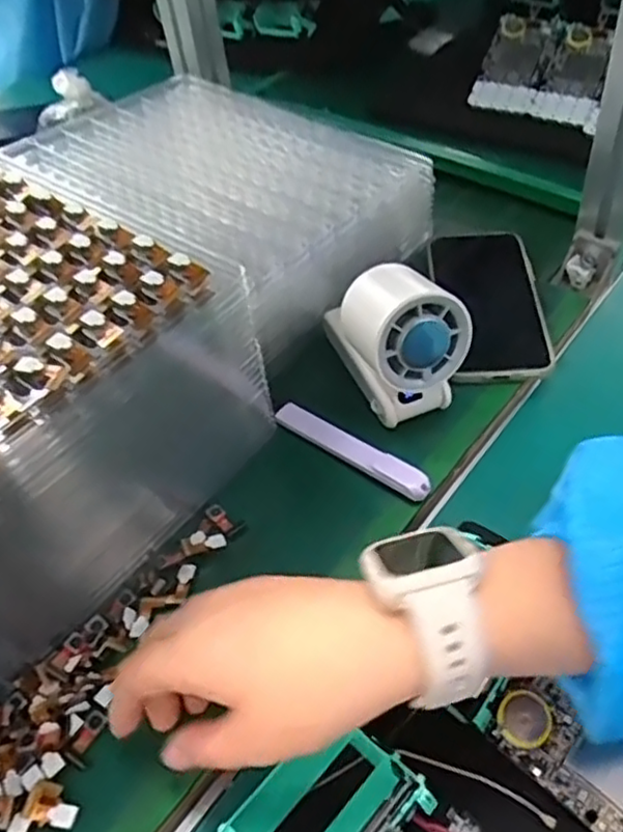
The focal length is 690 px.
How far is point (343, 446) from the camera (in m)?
0.414
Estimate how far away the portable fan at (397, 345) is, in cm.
41.9
